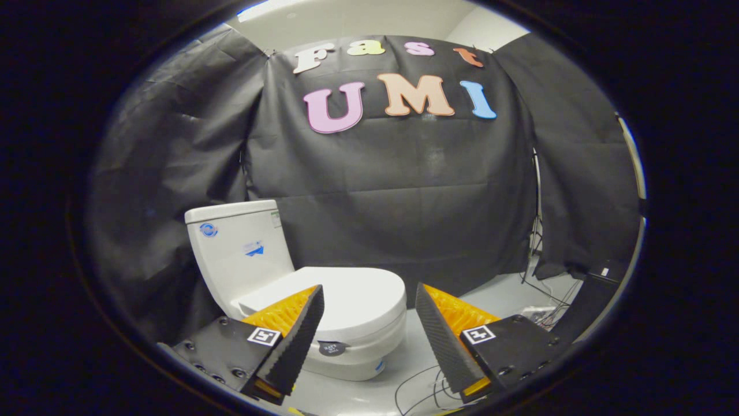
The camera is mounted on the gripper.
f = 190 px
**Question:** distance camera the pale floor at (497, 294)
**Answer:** Close to 77.1 centimetres.

